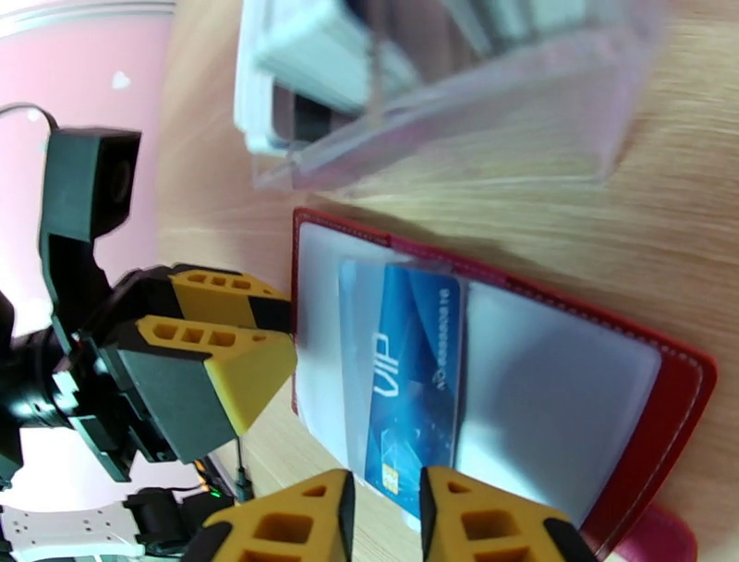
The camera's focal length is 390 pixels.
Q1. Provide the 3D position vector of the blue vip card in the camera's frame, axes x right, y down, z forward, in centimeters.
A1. (0.9, 1.3, 10.9)

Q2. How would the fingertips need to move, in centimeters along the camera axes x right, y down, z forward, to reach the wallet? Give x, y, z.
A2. (4.3, -2.4, -1.3)

